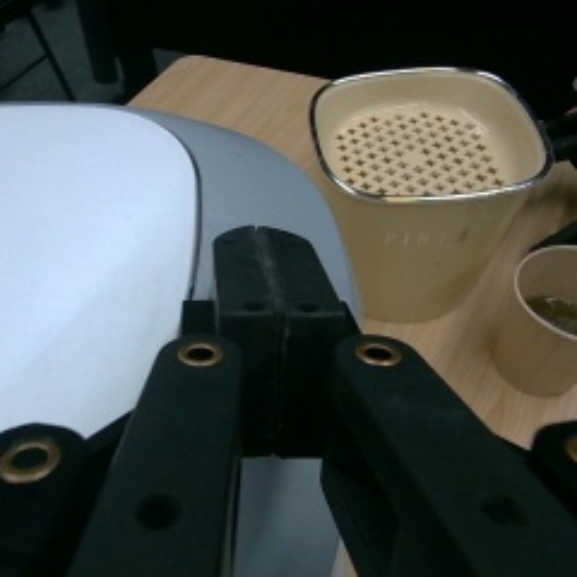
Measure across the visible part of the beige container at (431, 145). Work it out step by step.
Actual size ≈ 17.0 cm
Edge pixels: (415, 70), (464, 295)
Size in the image = sqrt((464 - 415)^2 + (295 - 70)^2) = 230 px
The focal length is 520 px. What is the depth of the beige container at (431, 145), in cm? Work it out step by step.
Distance = focal length * actual size / size in the image = 520 * 17.0 / 230 = 38.4 cm
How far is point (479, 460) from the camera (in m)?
0.057
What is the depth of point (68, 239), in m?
0.133
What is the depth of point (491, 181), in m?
0.337
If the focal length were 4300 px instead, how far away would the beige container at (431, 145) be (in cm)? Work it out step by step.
Distance = focal length * actual size / size in the image = 4300 * 17.0 / 230 = 317.8 cm
